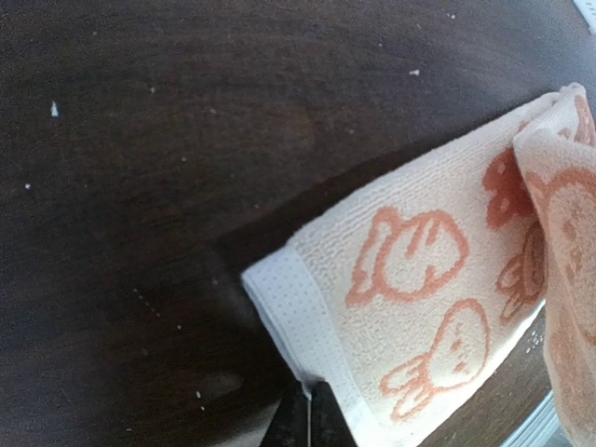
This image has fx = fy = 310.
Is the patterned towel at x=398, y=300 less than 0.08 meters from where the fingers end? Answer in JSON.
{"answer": true}

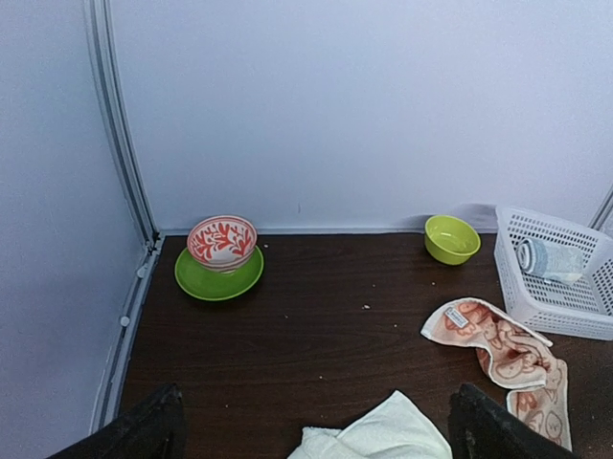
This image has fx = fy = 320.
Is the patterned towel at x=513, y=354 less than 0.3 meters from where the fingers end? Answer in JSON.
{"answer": false}

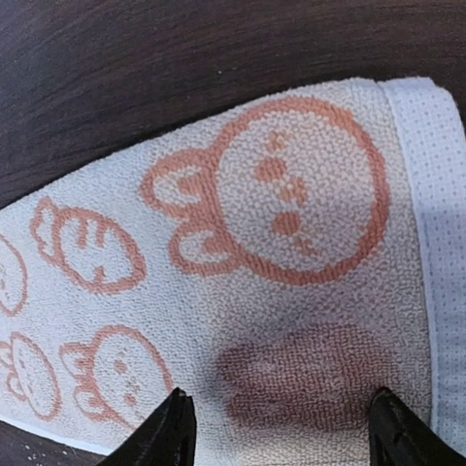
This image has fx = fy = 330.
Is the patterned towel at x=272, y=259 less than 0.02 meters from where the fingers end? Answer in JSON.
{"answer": false}

